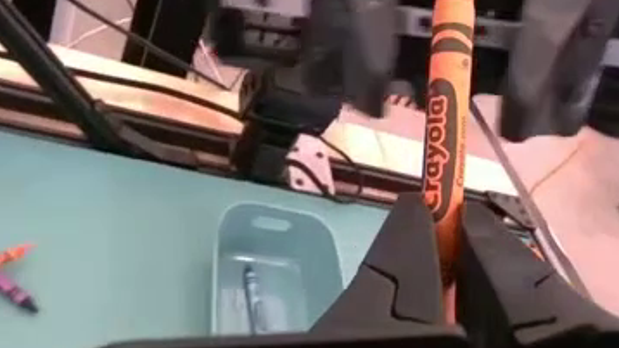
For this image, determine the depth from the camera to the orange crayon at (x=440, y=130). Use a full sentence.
The camera sees the orange crayon at (x=440, y=130) at a depth of 109mm.

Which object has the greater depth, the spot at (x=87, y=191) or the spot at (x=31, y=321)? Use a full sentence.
Between the spot at (x=31, y=321) and the spot at (x=87, y=191), the one that lies farther from the camera is the spot at (x=87, y=191).

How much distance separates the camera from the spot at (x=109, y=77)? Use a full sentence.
The distance between the lens and the spot at (x=109, y=77) is 631mm.

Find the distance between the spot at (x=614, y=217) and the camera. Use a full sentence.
The photo places the spot at (x=614, y=217) at a depth of 2616mm.

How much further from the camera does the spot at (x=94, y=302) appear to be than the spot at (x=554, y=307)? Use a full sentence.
The difference in camera distance, the spot at (x=94, y=302) minus the spot at (x=554, y=307), is 392mm.

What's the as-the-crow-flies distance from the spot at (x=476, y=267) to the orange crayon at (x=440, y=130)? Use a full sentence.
The 3D distance between the spot at (x=476, y=267) and the orange crayon at (x=440, y=130) comes to 37mm.

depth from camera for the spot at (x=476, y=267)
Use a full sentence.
The camera sees the spot at (x=476, y=267) at a depth of 80mm.

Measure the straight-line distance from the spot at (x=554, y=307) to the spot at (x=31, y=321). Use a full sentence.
The straight-line distance between the spot at (x=554, y=307) and the spot at (x=31, y=321) is 433mm.

